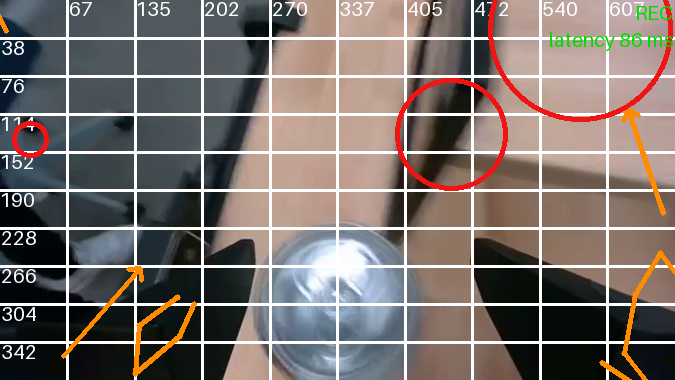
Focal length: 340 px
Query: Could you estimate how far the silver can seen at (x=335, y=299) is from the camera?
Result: 11.7cm
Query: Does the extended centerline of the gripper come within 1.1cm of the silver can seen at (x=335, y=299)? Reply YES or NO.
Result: NO
